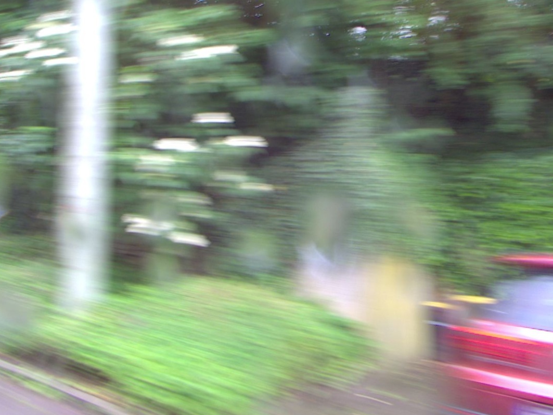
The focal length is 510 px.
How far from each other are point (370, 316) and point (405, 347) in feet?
5.32

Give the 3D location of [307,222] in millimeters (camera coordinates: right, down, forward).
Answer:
(396, 180, 6446)

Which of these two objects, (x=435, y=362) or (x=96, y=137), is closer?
(x=96, y=137)

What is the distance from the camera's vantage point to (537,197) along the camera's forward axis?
815 centimetres

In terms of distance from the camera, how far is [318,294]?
6374mm

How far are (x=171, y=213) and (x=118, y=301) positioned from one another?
101cm

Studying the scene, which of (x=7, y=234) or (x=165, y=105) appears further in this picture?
(x=7, y=234)

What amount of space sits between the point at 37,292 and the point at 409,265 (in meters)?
5.28

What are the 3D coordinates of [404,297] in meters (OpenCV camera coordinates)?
(1.90, 1.27, 7.50)

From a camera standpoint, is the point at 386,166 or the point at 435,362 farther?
the point at 435,362

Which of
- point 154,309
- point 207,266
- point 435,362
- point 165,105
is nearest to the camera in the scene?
point 154,309

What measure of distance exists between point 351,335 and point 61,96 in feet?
13.1

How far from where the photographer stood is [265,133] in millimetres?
7071

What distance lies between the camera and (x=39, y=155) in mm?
5387

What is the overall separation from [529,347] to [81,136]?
12.9 feet

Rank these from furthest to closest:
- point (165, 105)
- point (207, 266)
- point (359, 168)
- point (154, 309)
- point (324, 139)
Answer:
point (207, 266) → point (324, 139) → point (359, 168) → point (165, 105) → point (154, 309)

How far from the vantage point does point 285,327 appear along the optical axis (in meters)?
4.48

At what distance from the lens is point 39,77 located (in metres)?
4.89

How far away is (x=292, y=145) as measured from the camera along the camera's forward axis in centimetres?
713

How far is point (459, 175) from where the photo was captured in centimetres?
879

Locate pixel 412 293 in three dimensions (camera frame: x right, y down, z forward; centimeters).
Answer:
(215, 132, 801)

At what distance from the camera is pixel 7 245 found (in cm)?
738

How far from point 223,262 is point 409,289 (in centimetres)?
315
